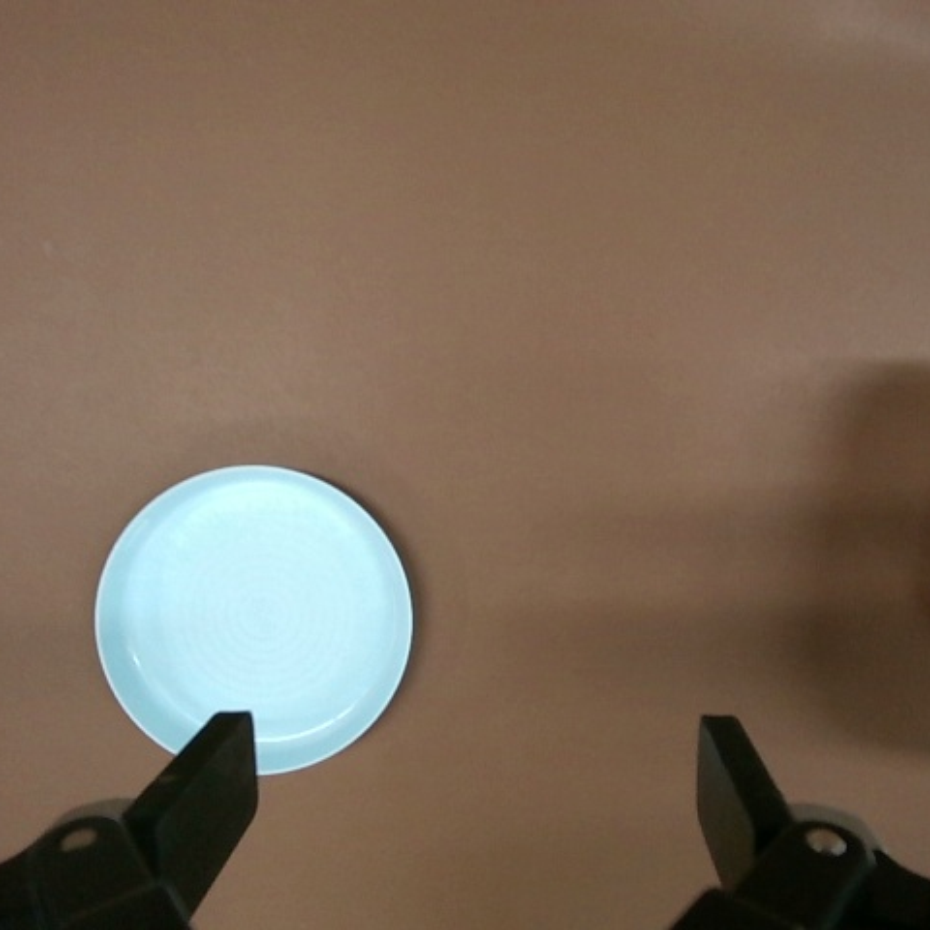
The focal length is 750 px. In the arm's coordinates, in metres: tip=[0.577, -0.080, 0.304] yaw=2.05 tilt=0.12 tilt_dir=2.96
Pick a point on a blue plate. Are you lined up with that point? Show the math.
Blue plate: at (256, 619)
Where the gripper would land: (472, 576)
Gap right in the image: about -0.133 m
Gap up in the image: about -0.022 m
Image right, in the arm's axes = (cos(yaw), sin(yaw)) = (cos(2.05), sin(2.05)) = (-0.461, 0.887)
Image up, in the arm's axes = (-sin(yaw), cos(yaw)) = (-0.887, -0.461)
Move = gap right * image right + gap up * image up = -0.133 * (-0.461, 0.887) + (-0.022) * (-0.887, -0.461) = (0.081, -0.108) m
Target = tip + move = (0.577, -0.080) + (0.081, -0.108) = (0.658, -0.188) m
Length of the move = sqrt(0.081^2 + (-0.108)^2) = 0.135 m
Lined up (within 0.02 m)? 0.135 >= 0.02, so no
